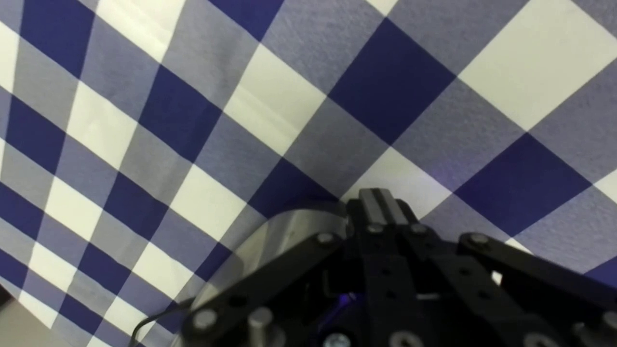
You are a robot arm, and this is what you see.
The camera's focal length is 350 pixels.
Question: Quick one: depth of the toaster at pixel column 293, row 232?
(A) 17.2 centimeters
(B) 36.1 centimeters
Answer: A

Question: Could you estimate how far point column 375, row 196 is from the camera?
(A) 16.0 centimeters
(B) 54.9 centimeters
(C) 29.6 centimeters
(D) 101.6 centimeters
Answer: A

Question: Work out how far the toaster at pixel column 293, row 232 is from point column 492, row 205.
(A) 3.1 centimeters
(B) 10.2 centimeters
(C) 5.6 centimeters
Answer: B

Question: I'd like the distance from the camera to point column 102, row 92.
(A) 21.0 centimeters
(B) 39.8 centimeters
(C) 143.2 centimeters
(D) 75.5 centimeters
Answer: A

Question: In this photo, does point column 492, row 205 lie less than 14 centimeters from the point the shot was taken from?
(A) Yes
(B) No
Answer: B

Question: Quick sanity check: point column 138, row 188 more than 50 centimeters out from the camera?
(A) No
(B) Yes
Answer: A

